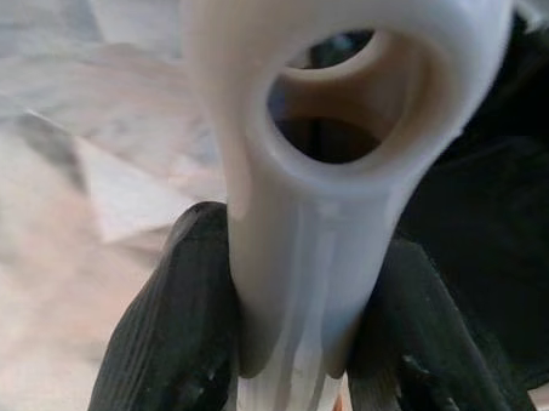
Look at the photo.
1. I need the depth offset of the spot at pixel [15, 119] relative to the pale broom handle at pixel [338, 86], please. Round it. Tell me briefly.
Looks like 90 cm.
2. I need the depth offset of the spot at pixel [83, 307] relative to the spot at pixel [287, 287], please. Round it. Tell me briefly.
Looks like 76 cm.
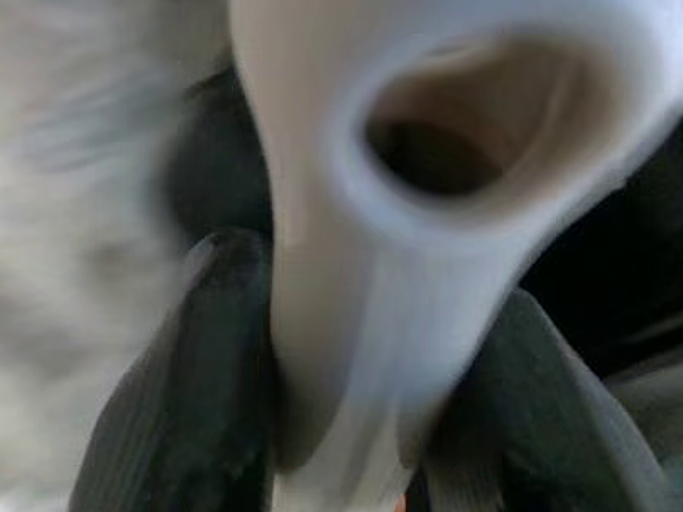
3. I need the depth offset of the spot at pixel [51, 408] relative to the spot at pixel [237, 291], please. Round it. Tell me briefly.
Looks like 76 cm.
4. I need the depth offset of the spot at pixel [83, 271] relative to the spot at pixel [327, 323], please. Round it. Tell me briefly.
Looks like 85 cm.
